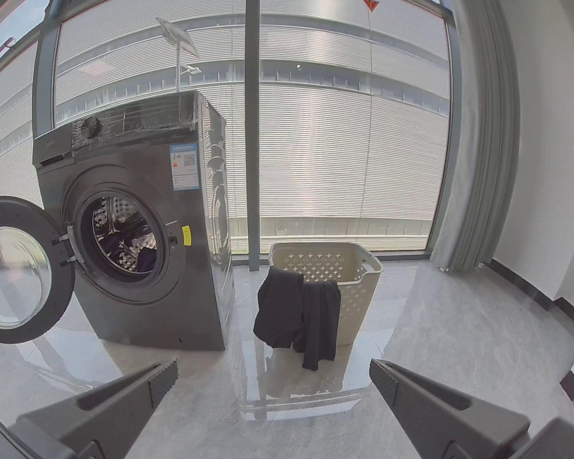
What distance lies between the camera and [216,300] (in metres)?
0.588

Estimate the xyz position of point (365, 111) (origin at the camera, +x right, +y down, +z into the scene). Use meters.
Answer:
(0.508, -0.768, 1.227)

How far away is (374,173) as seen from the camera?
1.370m

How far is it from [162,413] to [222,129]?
0.997 m

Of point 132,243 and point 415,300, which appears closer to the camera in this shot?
point 132,243

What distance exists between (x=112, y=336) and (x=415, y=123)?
6.990ft

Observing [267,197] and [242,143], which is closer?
[242,143]

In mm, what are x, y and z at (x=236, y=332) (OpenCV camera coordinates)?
(-211, 429, 782)

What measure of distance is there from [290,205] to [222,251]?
723 millimetres

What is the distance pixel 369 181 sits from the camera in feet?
4.549

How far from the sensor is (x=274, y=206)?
4.406ft

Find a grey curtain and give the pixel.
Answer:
(478, 111)

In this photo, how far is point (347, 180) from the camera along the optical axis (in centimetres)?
135.9

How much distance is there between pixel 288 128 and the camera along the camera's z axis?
1.202 m

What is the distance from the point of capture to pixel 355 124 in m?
1.247

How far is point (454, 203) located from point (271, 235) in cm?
132.3

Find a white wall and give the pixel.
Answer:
[562,175]

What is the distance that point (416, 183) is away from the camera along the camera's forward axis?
1.440m

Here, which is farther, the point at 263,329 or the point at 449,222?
the point at 449,222
